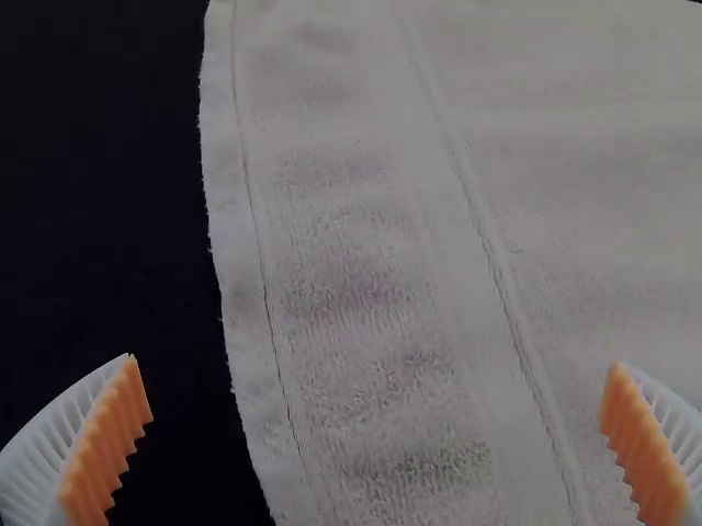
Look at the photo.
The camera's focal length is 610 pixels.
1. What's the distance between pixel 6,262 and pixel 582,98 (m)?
I get 0.23 m.
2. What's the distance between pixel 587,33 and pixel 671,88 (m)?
I get 0.05 m.
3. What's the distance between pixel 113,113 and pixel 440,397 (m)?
I get 0.15 m.
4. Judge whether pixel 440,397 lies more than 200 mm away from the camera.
Nope.
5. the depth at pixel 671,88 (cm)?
The camera is 25 cm from pixel 671,88.
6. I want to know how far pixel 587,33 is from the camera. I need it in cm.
Pixel 587,33 sits about 26 cm away.
